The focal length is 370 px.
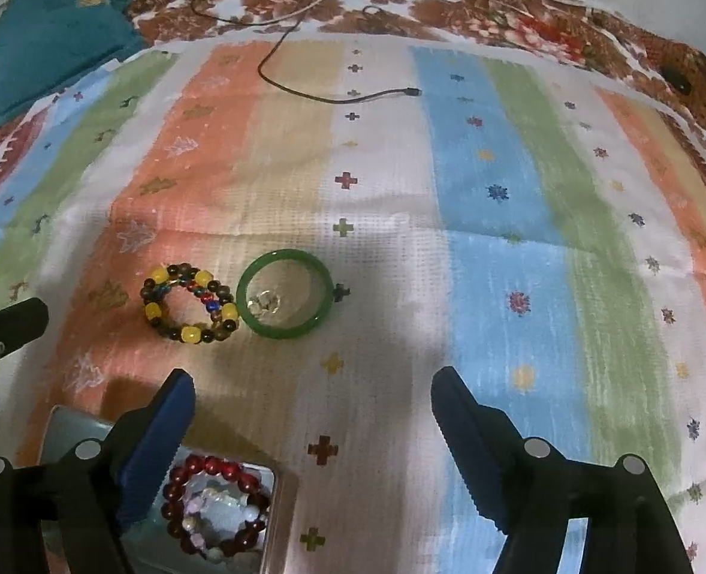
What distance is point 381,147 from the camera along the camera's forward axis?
35.3 cm

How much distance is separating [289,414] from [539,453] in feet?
0.583

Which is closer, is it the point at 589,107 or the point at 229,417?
the point at 229,417

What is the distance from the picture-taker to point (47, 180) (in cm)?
34.1

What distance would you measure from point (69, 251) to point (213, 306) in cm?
17.8

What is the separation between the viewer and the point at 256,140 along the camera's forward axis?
36.2 cm

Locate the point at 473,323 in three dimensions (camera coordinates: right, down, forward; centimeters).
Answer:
(8.7, 2.6, 25.7)

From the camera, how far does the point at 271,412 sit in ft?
0.743

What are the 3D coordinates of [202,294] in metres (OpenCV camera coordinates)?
(-0.116, 0.006, 0.269)

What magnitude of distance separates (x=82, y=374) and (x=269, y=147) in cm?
27.9

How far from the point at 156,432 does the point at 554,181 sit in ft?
1.313

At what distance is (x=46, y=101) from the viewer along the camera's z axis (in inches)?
17.34

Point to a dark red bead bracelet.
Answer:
(214, 501)

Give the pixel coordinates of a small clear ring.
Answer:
[265,300]

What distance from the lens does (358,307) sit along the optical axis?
26.6 centimetres

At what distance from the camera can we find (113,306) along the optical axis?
0.836ft

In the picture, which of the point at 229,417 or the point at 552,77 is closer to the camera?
the point at 229,417

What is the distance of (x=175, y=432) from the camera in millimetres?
95

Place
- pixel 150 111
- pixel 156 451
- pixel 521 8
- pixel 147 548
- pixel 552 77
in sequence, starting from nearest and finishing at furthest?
1. pixel 156 451
2. pixel 147 548
3. pixel 150 111
4. pixel 552 77
5. pixel 521 8
